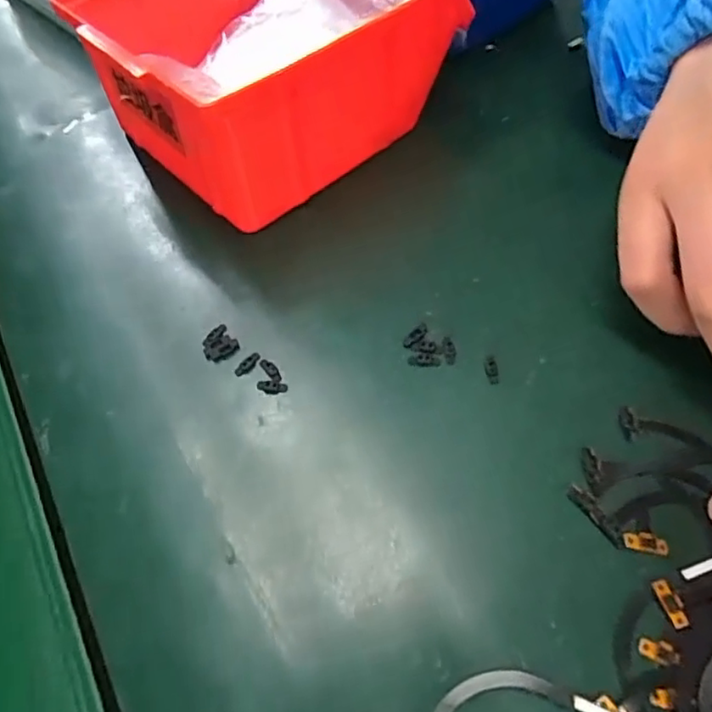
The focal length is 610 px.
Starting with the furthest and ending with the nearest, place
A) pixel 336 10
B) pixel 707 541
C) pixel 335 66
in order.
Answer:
pixel 336 10 > pixel 335 66 > pixel 707 541

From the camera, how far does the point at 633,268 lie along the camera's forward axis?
0.189 meters

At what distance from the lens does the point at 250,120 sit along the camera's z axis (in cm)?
20.1

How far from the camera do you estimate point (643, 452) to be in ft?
0.616

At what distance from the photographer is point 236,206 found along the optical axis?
9.24 inches

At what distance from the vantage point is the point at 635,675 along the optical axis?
15.8 centimetres

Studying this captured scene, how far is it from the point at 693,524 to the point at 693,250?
0.247ft

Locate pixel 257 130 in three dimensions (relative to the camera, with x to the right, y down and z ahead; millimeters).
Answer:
(-35, -80, 206)

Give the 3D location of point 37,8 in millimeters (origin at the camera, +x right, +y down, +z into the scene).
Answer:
(-207, -226, 367)

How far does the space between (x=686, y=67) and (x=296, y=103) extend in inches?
5.35

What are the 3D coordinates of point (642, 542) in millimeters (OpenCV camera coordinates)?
(77, 49, 173)

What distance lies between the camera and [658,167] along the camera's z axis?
7.46 inches

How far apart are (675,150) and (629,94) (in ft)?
0.205

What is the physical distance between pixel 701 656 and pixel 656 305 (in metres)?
0.093

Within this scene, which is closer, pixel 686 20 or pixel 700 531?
pixel 700 531

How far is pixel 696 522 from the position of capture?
0.176 metres

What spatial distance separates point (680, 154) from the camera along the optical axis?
18.5cm

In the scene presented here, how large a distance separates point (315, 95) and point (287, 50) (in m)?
0.109

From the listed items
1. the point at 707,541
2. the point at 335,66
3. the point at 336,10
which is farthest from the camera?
the point at 336,10

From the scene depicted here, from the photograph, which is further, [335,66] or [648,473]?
[335,66]

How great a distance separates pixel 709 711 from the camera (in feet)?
0.497

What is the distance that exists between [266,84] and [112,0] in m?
0.117
